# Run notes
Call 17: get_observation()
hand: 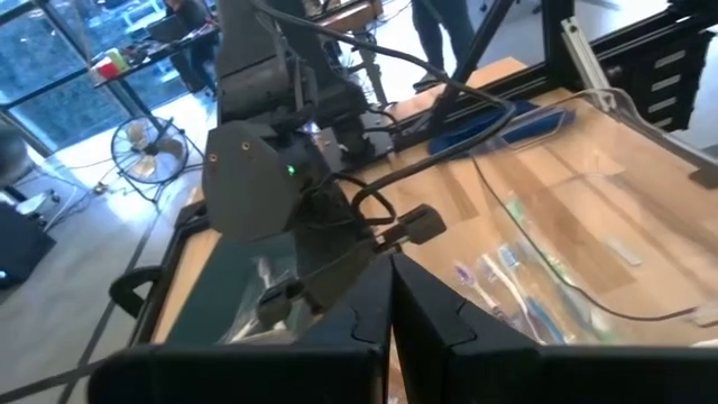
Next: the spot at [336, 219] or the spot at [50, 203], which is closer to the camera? The spot at [336, 219]
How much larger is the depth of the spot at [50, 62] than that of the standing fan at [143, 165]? ~69.3 cm
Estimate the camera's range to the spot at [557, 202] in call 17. ~42.8 cm
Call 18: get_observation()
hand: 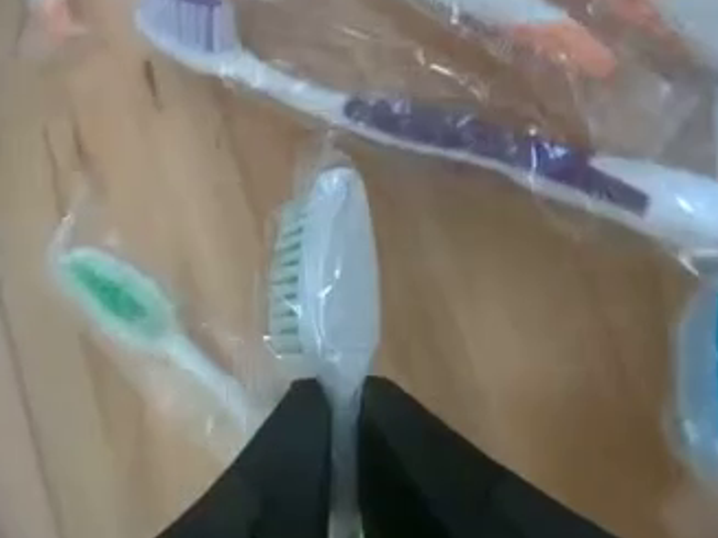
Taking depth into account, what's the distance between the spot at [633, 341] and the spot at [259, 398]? ~7.2 cm
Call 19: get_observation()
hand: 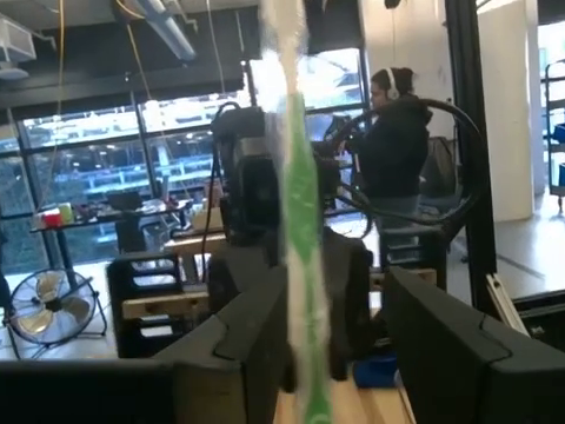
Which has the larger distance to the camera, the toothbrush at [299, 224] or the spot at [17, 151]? The spot at [17, 151]
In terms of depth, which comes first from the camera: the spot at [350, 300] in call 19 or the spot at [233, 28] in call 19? The spot at [350, 300] in call 19
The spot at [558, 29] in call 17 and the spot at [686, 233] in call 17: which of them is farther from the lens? The spot at [558, 29] in call 17
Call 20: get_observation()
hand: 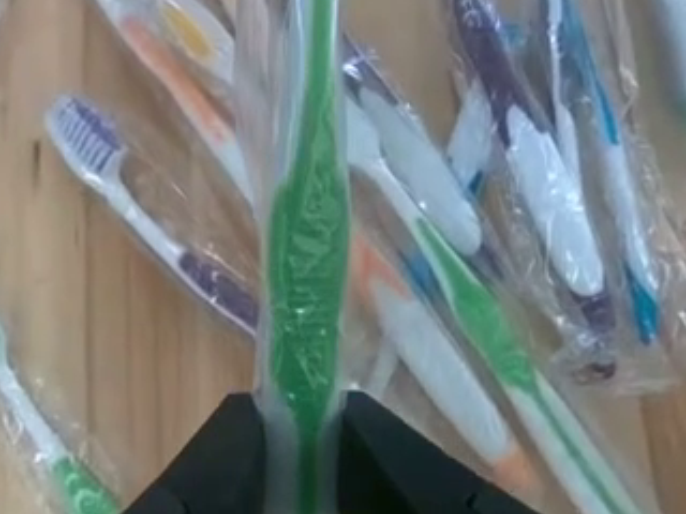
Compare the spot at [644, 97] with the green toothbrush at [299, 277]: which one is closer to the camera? The green toothbrush at [299, 277]
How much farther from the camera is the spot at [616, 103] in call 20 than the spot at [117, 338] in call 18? 7.6 cm
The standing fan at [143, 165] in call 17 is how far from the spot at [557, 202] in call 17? ~342.4 cm
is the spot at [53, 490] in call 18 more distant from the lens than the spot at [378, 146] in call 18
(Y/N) Y
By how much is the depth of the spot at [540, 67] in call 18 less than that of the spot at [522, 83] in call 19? 358.8 cm
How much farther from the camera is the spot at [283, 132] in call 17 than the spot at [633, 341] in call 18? 14.2 cm
